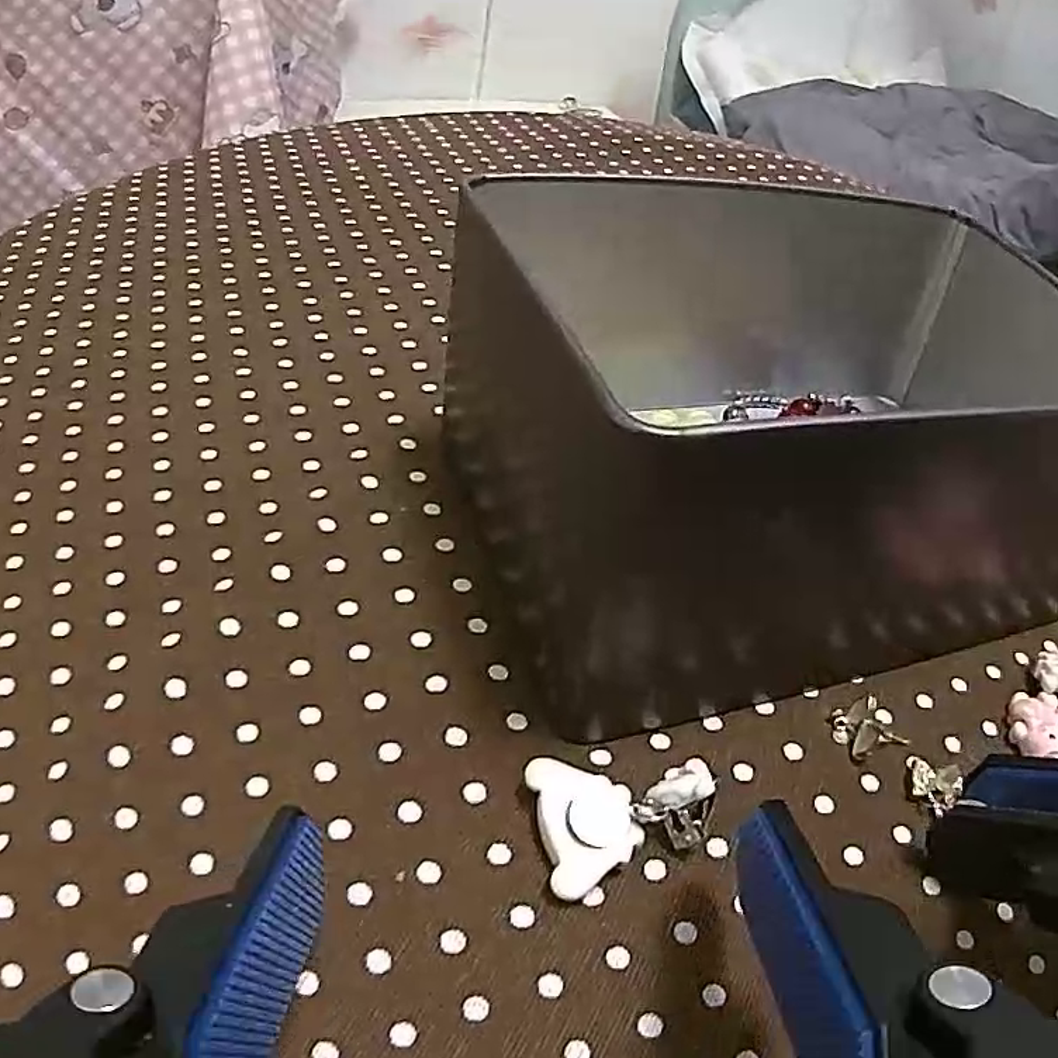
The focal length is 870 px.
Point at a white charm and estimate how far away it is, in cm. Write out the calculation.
Location: (584, 832)
Opposite edges: (540, 836), (633, 815)
Apparent span = sqrt((633 - 540)^2 + (836 - 815)^2) = 95 px
Real span: about 1.5 cm
Distance = focal length * real span / apparent span = 870 * 1.5 / 95 = 13.7 cm
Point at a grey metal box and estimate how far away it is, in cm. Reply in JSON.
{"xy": [809, 578], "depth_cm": 13.7}
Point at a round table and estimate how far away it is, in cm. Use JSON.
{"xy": [35, 578], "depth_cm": 16.1}
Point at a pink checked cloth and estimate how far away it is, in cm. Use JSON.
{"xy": [92, 58], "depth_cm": 71.2}
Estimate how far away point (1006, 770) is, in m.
0.138
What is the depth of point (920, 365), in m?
0.229
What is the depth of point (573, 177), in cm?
16.6
